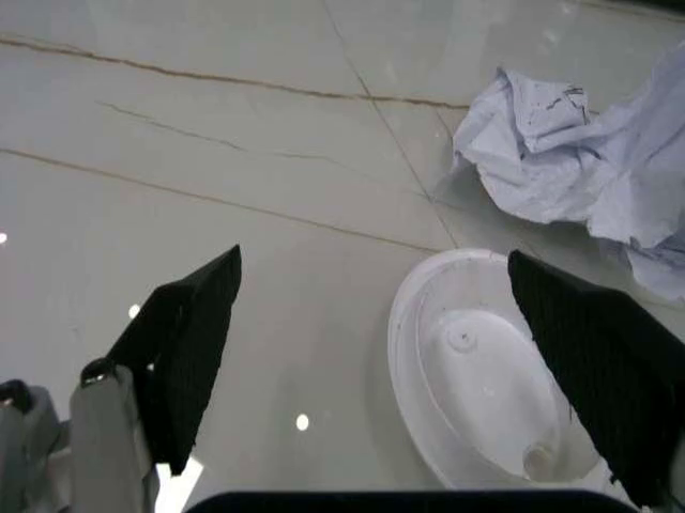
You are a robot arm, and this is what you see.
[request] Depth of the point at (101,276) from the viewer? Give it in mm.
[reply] Roughly 171 mm from the viewpoint.
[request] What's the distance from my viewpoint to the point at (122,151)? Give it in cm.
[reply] 21.9 cm from the camera.
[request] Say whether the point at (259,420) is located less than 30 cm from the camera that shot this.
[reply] Yes.
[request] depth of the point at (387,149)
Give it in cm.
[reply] That's 23.5 cm.
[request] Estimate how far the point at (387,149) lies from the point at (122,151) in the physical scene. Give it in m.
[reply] Roughly 0.172 m in a straight line.
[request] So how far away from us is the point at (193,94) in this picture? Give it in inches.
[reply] I'd estimate 10.0 in.
